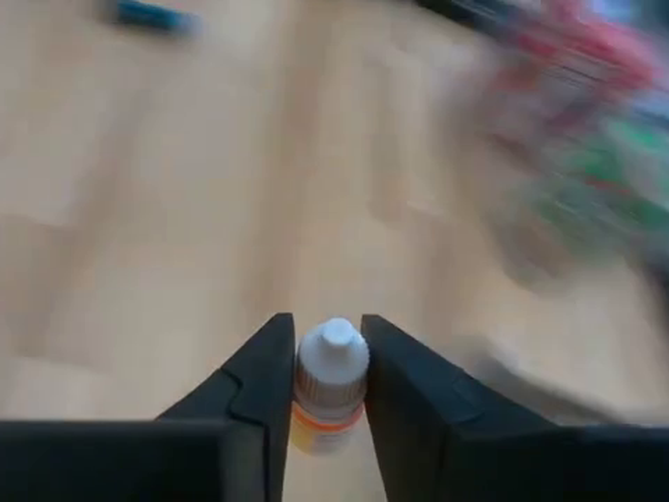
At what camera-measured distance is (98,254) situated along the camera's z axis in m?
0.259

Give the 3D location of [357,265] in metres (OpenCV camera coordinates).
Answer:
(0.016, 0.011, 0.334)

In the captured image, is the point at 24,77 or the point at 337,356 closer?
the point at 337,356

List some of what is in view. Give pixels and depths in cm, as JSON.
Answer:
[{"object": "small orange bottle", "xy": [329, 391], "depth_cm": 9.4}]

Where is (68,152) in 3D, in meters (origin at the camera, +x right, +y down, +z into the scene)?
(-0.174, -0.064, 0.280)

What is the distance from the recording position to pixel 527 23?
452 millimetres

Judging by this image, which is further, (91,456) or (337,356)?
(337,356)

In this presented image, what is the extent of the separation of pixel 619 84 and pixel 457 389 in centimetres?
43.1

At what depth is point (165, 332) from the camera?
0.255m

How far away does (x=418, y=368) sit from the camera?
0.077 metres

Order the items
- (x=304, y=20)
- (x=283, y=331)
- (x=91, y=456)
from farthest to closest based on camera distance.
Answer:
(x=304, y=20), (x=283, y=331), (x=91, y=456)

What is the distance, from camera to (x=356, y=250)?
0.340 metres

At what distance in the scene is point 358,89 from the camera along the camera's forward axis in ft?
1.404

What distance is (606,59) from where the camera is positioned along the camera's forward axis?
384 mm

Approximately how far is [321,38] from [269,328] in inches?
16.28

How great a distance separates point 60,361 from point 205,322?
0.264 ft

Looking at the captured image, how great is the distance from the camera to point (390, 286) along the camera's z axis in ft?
1.109

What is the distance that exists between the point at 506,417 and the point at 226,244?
25.5 centimetres
